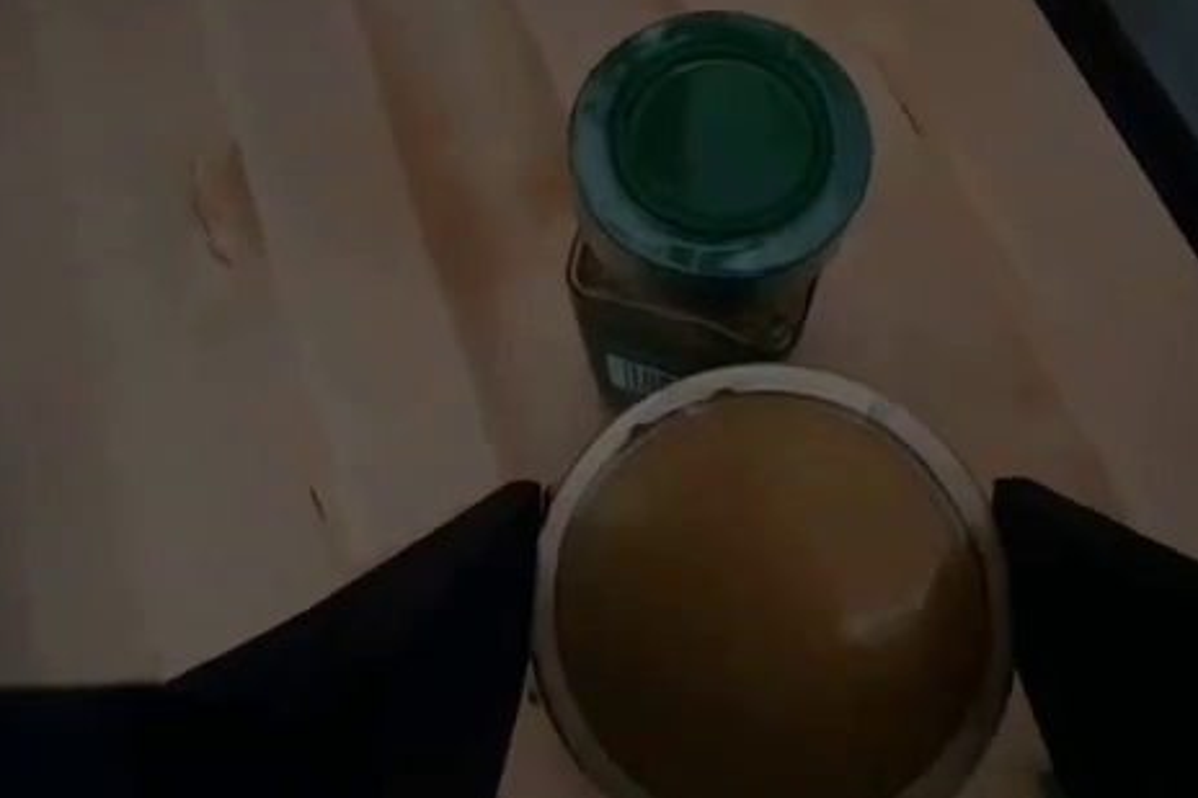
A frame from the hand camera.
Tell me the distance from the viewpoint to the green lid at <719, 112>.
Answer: Approximately 13cm.
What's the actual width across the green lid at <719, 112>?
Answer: Looks like 4cm.
